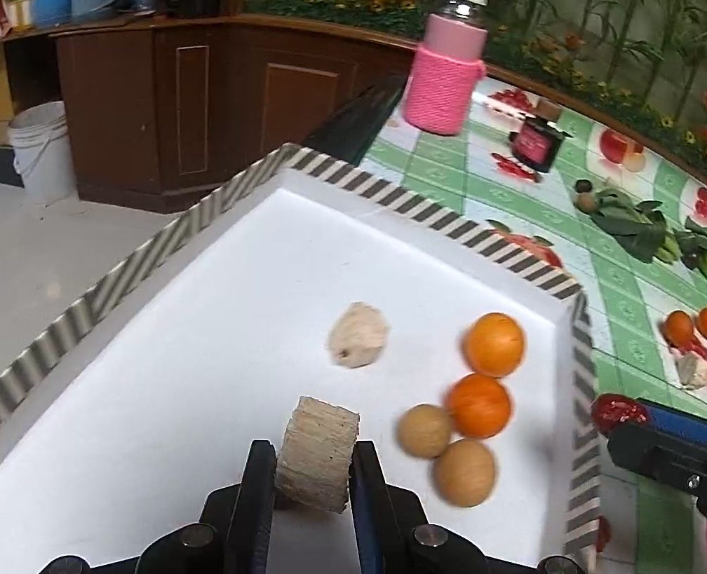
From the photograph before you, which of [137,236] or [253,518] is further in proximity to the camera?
[137,236]

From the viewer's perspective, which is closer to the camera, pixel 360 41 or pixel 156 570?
pixel 156 570

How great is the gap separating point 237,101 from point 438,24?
1109 millimetres

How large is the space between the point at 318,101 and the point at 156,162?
0.587m

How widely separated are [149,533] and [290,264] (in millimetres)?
162

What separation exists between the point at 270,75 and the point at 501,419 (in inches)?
54.02

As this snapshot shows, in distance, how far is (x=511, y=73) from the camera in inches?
45.87

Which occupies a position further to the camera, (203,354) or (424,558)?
(203,354)

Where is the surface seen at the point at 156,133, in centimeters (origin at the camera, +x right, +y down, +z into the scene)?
(-64.0, -54.0, 128.8)

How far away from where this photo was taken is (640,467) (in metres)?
0.119

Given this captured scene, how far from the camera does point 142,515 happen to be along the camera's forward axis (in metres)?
0.126

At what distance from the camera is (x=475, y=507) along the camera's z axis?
16.5cm

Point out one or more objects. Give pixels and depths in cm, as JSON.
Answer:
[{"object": "sugarcane chunk", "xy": [317, 456], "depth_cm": 10.0}]

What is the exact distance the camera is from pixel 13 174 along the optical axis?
4.845 feet

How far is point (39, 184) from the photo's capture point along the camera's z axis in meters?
1.396

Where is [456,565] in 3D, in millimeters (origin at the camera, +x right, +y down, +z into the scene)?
(20, 50, 65)

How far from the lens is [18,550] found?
0.319 ft

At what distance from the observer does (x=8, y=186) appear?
151.2 centimetres
